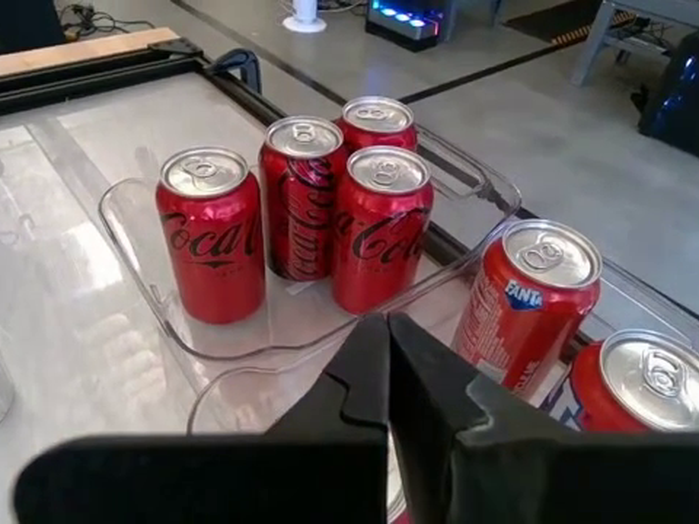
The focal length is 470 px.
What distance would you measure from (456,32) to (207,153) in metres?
3.668

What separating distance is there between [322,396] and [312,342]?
29.2 cm

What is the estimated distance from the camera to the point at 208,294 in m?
0.325

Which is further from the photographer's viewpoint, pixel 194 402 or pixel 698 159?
pixel 698 159

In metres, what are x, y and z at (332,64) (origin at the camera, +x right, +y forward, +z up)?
(-0.105, 2.899, 1.216)

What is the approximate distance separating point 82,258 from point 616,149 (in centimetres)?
263.0

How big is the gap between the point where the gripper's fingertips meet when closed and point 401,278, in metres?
0.235

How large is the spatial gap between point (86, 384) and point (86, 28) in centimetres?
326.4

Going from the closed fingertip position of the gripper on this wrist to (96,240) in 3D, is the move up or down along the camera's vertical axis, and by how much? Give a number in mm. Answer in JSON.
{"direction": "up", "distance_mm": 37}

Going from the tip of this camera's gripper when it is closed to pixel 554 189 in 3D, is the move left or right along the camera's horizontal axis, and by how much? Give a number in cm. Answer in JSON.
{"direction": "right", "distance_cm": 89.7}

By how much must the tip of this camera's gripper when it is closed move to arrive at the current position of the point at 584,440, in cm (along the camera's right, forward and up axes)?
(1.0, -7.2, 0.4)

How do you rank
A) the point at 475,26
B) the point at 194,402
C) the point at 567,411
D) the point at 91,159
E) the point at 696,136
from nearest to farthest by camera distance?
1. the point at 567,411
2. the point at 194,402
3. the point at 91,159
4. the point at 696,136
5. the point at 475,26

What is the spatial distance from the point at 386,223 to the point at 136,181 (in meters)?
0.316

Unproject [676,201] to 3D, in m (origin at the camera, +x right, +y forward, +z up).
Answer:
(1.455, 2.105, 0.269)

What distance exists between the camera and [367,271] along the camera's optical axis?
0.331 m

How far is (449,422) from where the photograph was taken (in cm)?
6.4

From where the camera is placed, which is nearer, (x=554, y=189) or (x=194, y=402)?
(x=194, y=402)

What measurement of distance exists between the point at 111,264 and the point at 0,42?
203.1cm

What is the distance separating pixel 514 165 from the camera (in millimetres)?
2224

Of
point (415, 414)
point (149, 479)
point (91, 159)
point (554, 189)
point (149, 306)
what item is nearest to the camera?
point (149, 479)

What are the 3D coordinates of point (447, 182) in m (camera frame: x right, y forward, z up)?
(0.081, 0.393, 0.066)

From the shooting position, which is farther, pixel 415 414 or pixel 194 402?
pixel 194 402

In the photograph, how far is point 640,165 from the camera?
7.585ft

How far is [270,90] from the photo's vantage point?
101.46 inches

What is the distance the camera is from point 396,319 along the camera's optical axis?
0.102m

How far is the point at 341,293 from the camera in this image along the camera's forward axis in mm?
362

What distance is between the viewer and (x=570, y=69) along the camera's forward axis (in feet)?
10.315
